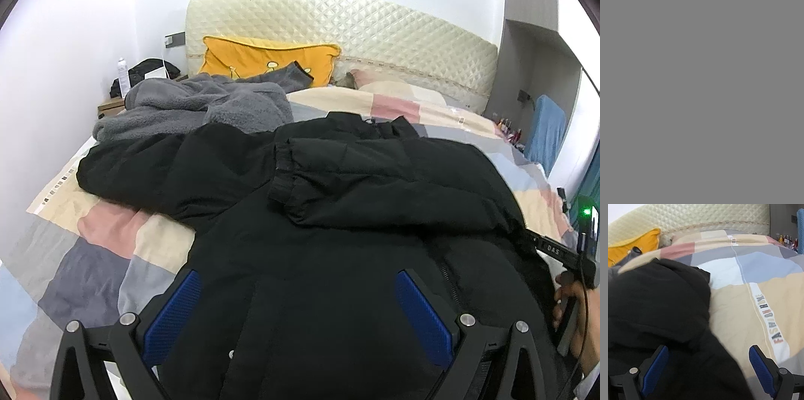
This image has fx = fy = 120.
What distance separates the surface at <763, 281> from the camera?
around 0.310 m

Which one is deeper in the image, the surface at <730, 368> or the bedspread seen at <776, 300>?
the bedspread seen at <776, 300>

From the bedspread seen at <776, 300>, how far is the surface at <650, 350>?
around 0.270 m

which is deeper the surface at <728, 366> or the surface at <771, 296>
the surface at <771, 296>

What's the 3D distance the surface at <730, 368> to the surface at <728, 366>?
around 0.003 m

